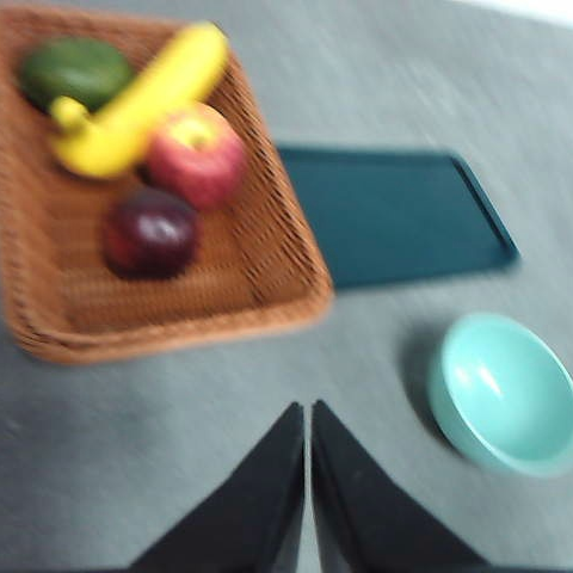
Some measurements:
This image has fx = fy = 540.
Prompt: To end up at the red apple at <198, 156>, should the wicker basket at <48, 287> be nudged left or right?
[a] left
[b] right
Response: b

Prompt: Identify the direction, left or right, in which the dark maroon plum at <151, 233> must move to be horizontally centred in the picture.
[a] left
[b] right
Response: b

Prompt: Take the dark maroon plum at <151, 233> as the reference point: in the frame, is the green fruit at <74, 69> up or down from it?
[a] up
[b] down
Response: a

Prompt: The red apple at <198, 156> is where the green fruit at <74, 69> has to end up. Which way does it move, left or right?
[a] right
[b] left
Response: a

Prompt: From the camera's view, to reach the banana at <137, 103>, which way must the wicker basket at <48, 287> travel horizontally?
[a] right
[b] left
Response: a

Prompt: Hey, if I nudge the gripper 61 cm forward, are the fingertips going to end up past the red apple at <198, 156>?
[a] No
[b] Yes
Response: b

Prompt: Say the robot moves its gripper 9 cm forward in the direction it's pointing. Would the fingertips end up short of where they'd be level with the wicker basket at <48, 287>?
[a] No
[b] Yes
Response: b

